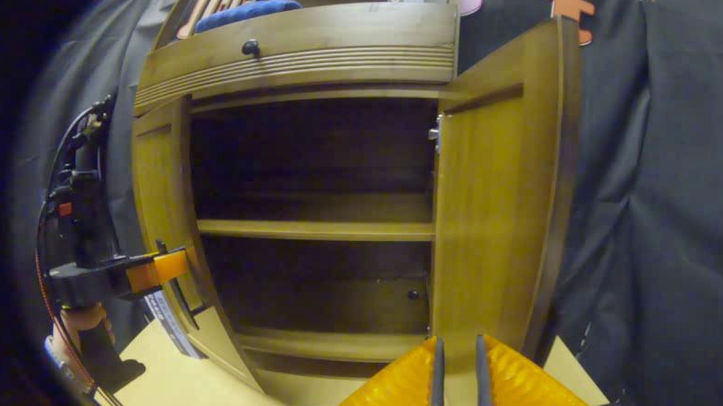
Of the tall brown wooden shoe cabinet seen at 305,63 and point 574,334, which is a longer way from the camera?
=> Point 574,334 is deeper.
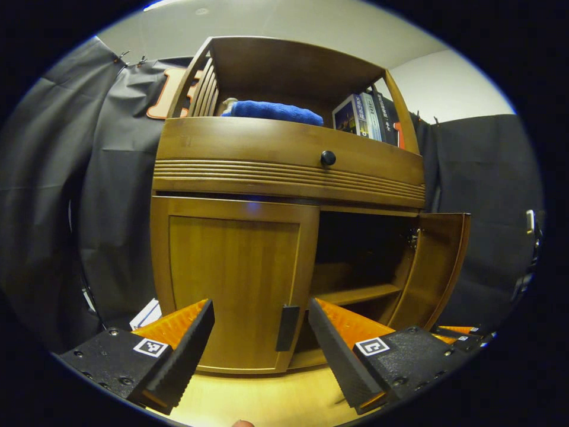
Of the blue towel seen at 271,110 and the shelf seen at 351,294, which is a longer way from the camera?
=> The shelf is deeper.
